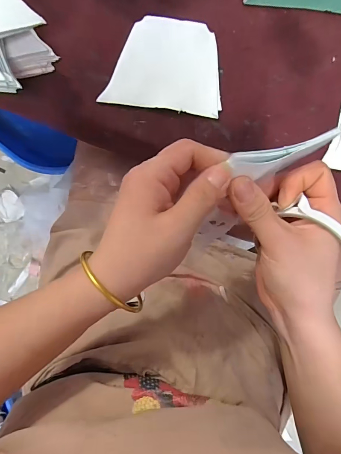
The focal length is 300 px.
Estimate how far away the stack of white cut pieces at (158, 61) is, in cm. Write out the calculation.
Edges: (96, 100), (220, 100)
Real size ≈ 13.0 cm
Size in pixels = 220 - 96 = 124 px
Distance = focal length * real size / size in pixels = 300 * 13.0 / 124 = 31.5 cm
